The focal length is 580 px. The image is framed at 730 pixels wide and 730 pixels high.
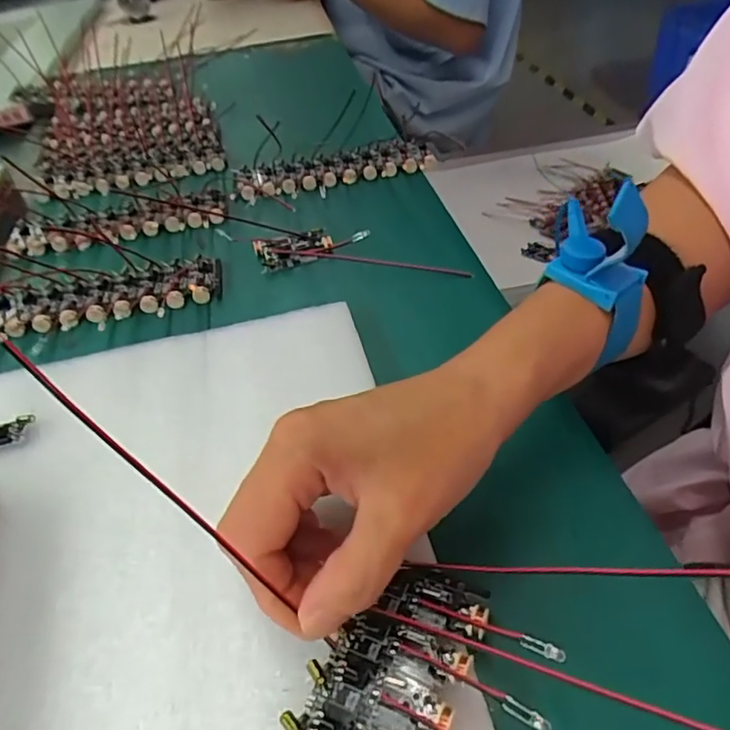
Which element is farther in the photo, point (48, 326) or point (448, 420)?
point (48, 326)

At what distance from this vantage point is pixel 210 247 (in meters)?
0.40

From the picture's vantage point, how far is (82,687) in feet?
0.63

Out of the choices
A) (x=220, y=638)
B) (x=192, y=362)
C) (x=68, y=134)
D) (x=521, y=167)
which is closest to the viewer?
(x=220, y=638)

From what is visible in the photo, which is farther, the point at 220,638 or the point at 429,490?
the point at 220,638

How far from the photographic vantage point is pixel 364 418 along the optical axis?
17.8 cm

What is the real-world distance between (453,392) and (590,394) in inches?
3.85

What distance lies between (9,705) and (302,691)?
97mm

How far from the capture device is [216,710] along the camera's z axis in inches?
7.16

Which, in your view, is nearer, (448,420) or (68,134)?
(448,420)

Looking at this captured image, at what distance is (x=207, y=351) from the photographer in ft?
1.01

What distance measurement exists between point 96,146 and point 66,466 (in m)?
0.40

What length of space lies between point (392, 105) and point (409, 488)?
95.5 cm

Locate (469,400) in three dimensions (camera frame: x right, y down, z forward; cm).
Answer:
(3.3, 1.1, 18.5)

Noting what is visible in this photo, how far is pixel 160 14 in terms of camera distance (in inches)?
36.62

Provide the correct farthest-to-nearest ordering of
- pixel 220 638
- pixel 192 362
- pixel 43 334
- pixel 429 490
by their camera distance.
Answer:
1. pixel 43 334
2. pixel 192 362
3. pixel 220 638
4. pixel 429 490

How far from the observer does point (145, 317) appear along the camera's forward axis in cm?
35.0

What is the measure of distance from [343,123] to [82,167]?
519mm

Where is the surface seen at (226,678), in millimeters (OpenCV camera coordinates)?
(-45, 101, 188)

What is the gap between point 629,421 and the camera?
0.26 metres

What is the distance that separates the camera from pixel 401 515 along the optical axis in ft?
0.56

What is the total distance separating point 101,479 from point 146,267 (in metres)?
0.17

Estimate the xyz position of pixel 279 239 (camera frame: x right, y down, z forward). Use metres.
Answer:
(-0.057, -0.084, 0.390)
